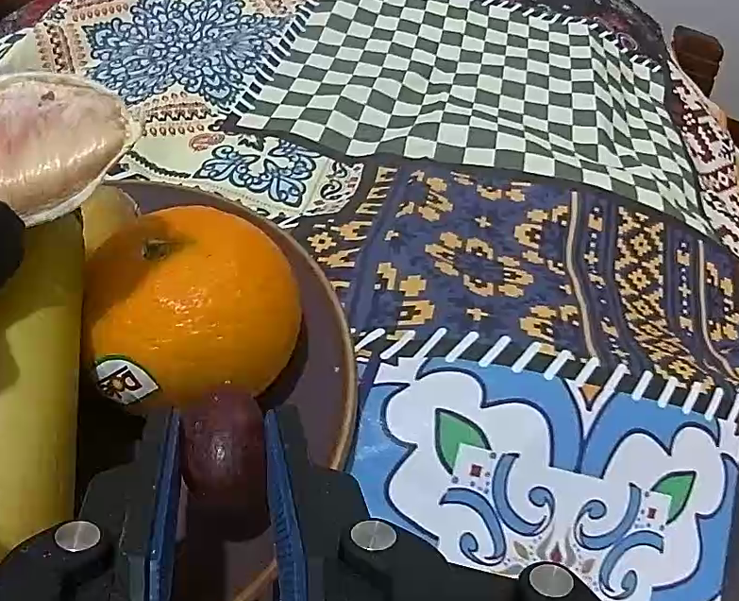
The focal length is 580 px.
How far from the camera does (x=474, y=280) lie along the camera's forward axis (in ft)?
0.682

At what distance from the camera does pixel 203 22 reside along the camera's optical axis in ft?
1.107

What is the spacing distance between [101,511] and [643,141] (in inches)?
13.54

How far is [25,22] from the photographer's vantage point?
1.352 ft

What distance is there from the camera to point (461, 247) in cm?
22.6

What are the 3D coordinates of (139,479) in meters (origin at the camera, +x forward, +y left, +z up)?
(0.085, 0.036, -0.029)

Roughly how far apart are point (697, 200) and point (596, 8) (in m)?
0.191

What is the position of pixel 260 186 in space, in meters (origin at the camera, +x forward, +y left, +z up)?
(0.254, 0.048, 0.051)

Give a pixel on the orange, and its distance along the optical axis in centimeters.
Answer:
[193,301], 13.1 centimeters

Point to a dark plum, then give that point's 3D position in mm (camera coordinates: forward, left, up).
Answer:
(224, 448), at (110, 28, -29)

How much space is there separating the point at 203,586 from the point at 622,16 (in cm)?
47.8

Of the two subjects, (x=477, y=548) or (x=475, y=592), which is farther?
(x=477, y=548)

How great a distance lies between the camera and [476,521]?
147 mm

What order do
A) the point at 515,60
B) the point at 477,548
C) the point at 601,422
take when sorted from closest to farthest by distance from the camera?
the point at 477,548 < the point at 601,422 < the point at 515,60

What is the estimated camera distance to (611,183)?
26.4cm

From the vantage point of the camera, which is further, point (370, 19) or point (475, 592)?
point (370, 19)

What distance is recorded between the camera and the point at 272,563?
0.382 feet

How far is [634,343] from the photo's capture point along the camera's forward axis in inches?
7.68

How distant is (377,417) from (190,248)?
0.068 meters
